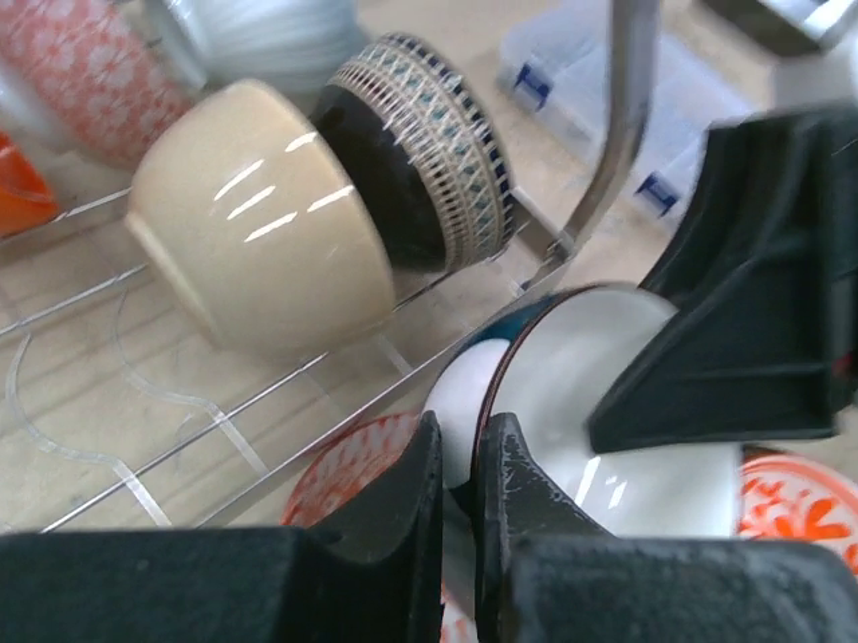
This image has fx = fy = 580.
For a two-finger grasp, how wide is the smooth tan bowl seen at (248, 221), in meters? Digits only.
0.070

